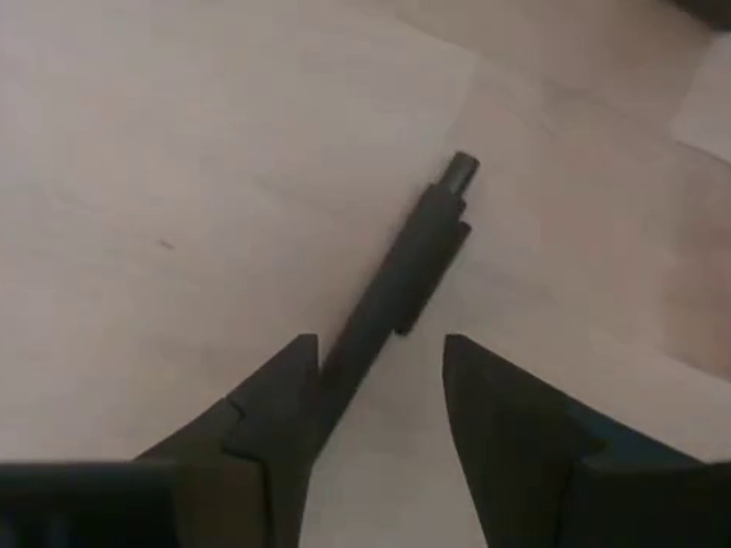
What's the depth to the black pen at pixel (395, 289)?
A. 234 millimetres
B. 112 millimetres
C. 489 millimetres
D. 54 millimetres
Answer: B
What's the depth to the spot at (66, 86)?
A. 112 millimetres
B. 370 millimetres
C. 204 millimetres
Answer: A
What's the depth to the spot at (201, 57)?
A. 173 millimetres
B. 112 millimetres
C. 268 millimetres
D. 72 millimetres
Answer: B
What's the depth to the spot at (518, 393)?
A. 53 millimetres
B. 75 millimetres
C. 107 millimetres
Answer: B
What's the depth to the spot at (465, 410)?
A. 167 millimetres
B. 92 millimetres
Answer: B
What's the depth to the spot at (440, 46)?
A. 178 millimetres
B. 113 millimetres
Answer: B
